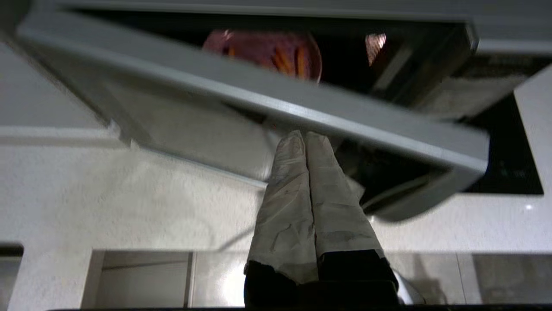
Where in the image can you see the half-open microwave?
[276,101]

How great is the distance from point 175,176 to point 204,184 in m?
0.047

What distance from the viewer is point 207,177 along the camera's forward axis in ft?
1.467

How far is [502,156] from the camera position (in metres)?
0.503

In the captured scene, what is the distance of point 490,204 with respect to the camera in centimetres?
48.5

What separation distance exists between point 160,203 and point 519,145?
636mm

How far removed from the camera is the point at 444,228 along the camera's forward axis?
473mm

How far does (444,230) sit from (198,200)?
0.411 metres

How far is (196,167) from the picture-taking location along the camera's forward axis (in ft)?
1.455

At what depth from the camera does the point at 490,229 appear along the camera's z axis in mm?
476

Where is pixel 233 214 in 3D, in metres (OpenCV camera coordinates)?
(-0.066, 0.089, 0.440)

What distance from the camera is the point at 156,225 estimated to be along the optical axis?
42.6cm

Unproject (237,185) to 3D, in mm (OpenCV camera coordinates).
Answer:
(-61, 45, 448)

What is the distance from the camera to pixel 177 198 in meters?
0.440

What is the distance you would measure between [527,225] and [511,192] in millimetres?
60
